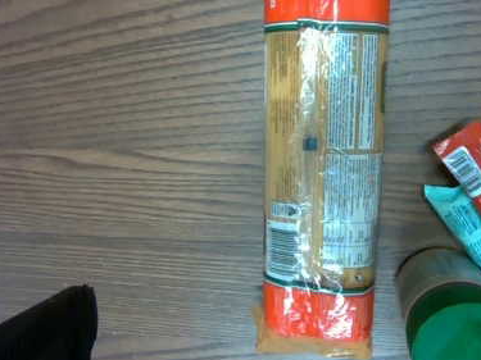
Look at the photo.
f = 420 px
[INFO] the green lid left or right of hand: Right
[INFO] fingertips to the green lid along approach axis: 10 centimeters
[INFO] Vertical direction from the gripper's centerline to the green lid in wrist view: Down
